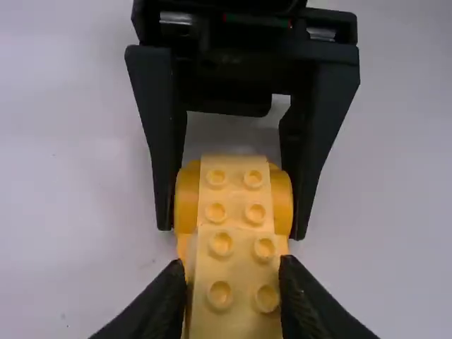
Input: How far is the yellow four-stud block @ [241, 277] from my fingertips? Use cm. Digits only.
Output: 0.8
